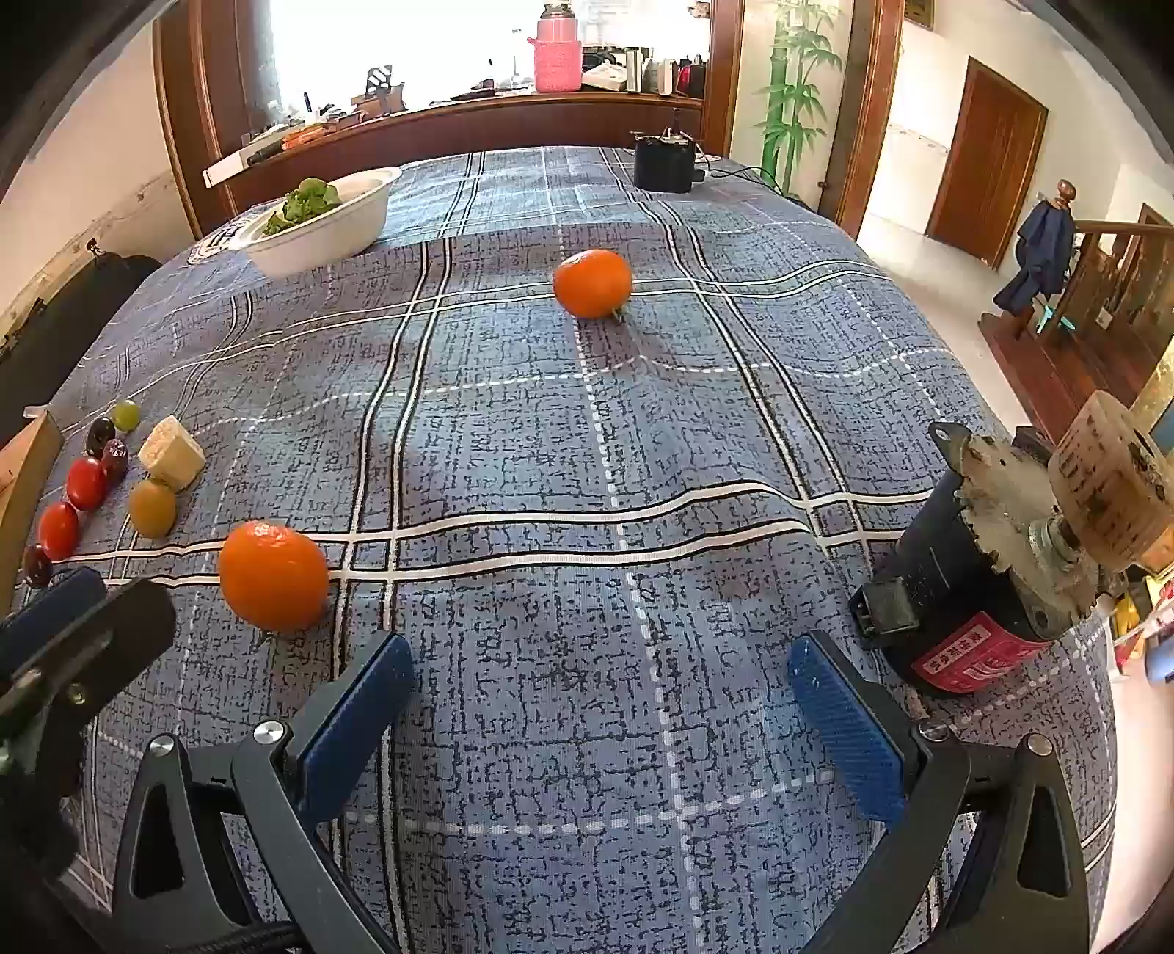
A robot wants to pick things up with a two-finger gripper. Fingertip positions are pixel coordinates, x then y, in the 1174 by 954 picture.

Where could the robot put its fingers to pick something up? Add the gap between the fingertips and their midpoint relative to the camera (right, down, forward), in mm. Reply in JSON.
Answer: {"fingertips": [[246, 666], [340, 525]], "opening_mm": 55, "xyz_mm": [-92, 27, 111]}

